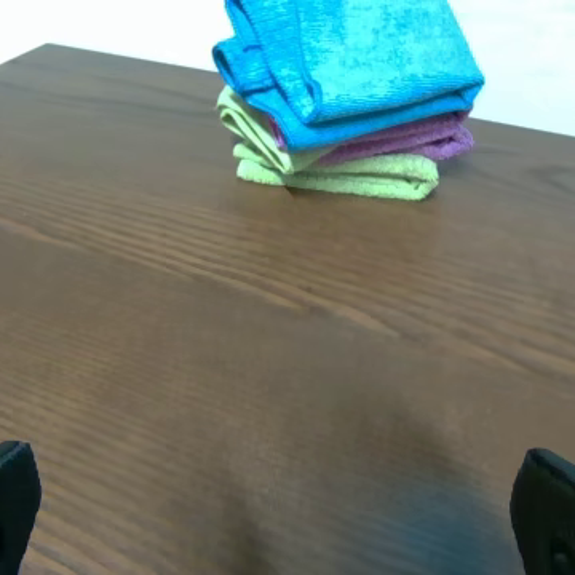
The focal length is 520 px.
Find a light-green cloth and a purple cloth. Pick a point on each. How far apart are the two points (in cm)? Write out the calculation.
Light-green cloth: at (398, 176), depth: about 41.9 cm
Purple cloth: at (436, 138), depth: about 40.6 cm
Gap in the image plane: about 3.8 cm
Depth gap = 41.9 - 40.6 = 1.3 cm
Total distance = sqrt(gap in the image plane^2 + depth gap^2) = sqrt(3.8^2 + 1.3^2) = 4.0 cm
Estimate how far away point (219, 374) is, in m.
0.286
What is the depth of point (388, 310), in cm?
32.9
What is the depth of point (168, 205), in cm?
40.6
